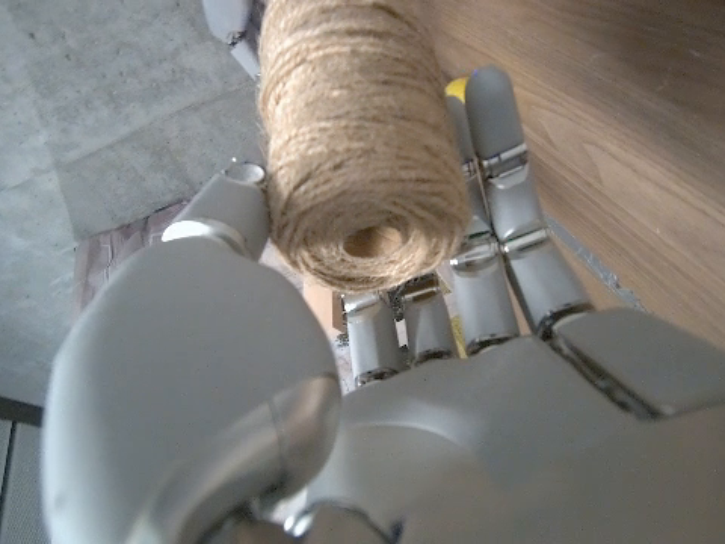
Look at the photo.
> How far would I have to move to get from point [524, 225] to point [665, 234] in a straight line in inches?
10.2 inches
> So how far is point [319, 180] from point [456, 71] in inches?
17.3 inches
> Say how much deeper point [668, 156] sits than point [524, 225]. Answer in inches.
5.7 inches
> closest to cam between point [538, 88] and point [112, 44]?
Point [538, 88]
